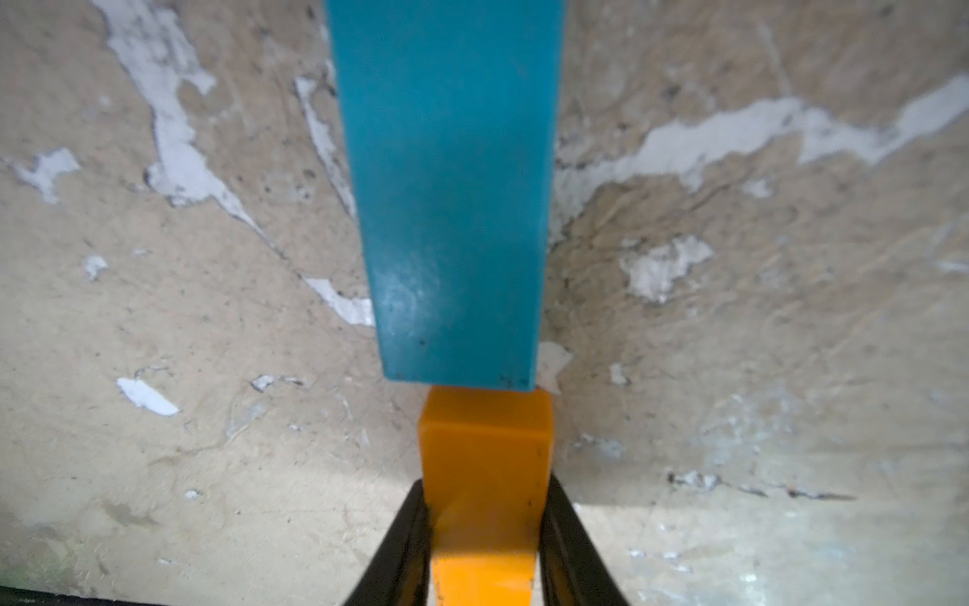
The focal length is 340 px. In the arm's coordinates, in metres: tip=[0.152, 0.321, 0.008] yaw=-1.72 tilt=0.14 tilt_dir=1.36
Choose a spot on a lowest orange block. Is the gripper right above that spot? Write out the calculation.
Lowest orange block: at (485, 456)
Spot straight below the gripper: (483, 495)
Error right in the image ≈ 0.001 m
Error up in the image ≈ 0.027 m
Image right, in the arm's axes = (cos(yaw), sin(yaw)) = (cos(-1.72), sin(-1.72)) = (-0.149, -0.989)
Image up, in the arm's axes = (-sin(yaw), cos(yaw)) = (0.989, -0.149)
Move = error right * image right + error up * image up = 0.001 * (-0.149, -0.989) + 0.027 * (0.989, -0.149) = (0.027, -0.005) m
Goal = tip + move = (0.152, 0.321) + (0.027, -0.005) = (0.179, 0.316) m
Distance to move = sqrt(0.027^2 + (-0.005)^2) = 0.027 m
Lined up (within 0.02 m)? 0.027 >= 0.02, so no
